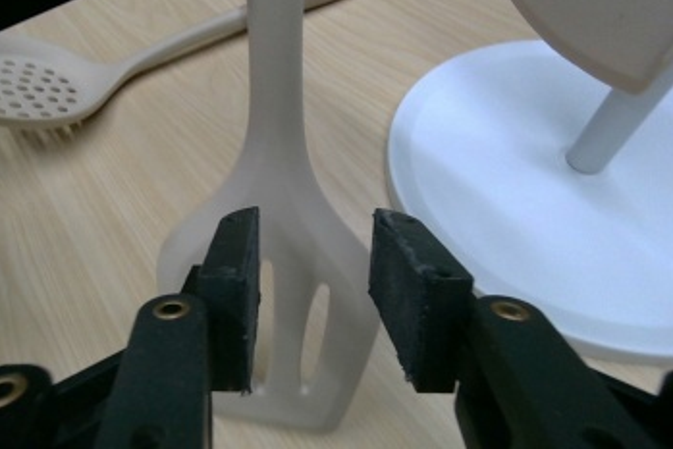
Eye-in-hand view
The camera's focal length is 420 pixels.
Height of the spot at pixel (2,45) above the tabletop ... 3.7cm.
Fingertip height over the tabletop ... 10.1cm.
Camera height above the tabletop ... 19.9cm.
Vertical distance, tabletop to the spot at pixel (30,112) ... 2.4cm.
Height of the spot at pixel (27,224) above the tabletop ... 0.0cm.
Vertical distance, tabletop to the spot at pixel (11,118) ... 2.9cm.
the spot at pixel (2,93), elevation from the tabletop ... 3.3cm.
